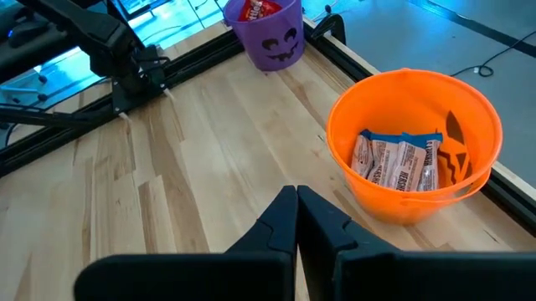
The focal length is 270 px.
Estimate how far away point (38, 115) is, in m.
0.529
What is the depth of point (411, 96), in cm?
30.3
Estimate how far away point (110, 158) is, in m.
0.518
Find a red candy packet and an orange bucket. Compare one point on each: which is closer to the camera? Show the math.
Red candy packet: pixel (249, 15), depth ~ 47.9 cm
Orange bucket: pixel (414, 101), depth ~ 30.6 cm
Depths: 30.6 < 47.9
Closer: orange bucket
